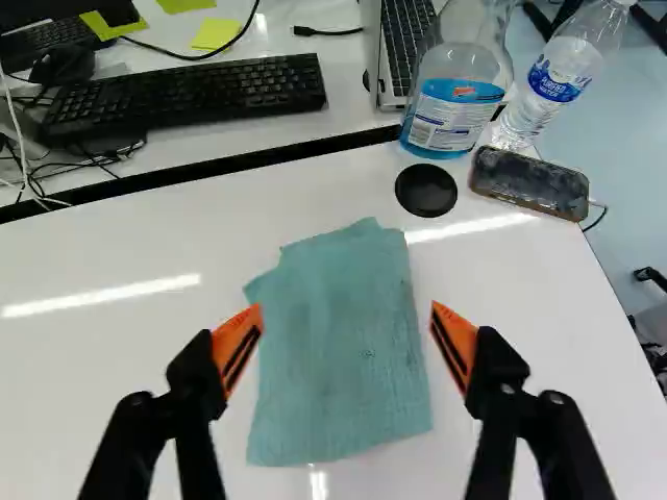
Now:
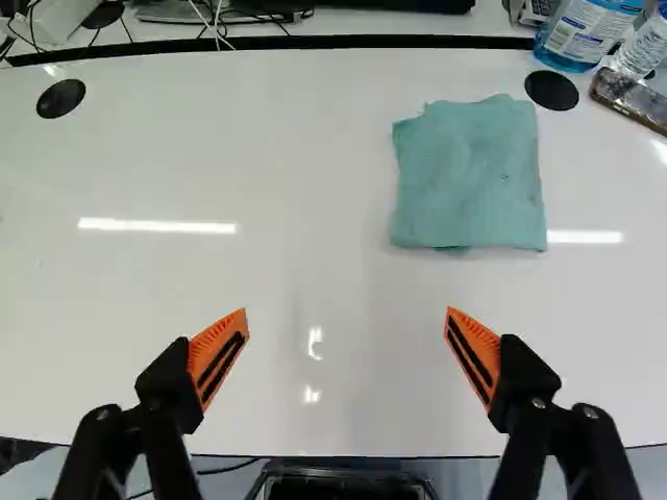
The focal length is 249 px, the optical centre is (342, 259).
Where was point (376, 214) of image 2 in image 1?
[235, 417]
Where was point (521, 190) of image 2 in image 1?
[393, 360]
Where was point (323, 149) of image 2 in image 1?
[166, 335]
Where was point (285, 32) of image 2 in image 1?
[112, 176]
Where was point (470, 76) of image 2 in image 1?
[333, 192]
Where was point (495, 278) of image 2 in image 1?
[383, 477]
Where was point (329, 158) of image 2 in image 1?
[174, 348]
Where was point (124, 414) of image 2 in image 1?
on the gripper
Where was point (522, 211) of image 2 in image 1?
[398, 390]
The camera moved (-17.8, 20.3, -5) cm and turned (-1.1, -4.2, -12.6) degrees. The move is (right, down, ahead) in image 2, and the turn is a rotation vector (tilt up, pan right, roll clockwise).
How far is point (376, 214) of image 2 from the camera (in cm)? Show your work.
Match in image 1: (235, 417)
Lens distortion: small
With the camera's turn undone = (235, 417) rotated by (1.1, 4.2, 12.6) degrees = (227, 382)
Parallax in y = 382 − 214 = 168 px
Pixels from centre = 382 − 259 = 123 px
Depth = (focal length × move down − pixels from centre × move ahead) ÷ parallax = (249 × 20.3 − 123 × (-5)) ÷ 168 = (5054.7 − (-615)) ÷ 168 = 5669.7 ÷ 168 = 33.7 cm
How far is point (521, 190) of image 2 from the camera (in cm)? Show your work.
Match in image 1: (393, 360)
Lens distortion: small
With the camera's turn undone = (393, 360) rotated by (1.1, 4.2, 12.6) degrees = (389, 367)
Parallax in y = 367 − 190 = 177 px
Pixels from centre = 367 − 259 = 108 px
Depth = (focal length × move down − pixels from centre × move ahead) ÷ parallax = (249 × 20.3 − 108 × (-5)) ÷ 177 = (5054.7 − (-540)) ÷ 177 = 5594.7 ÷ 177 = 31.6 cm
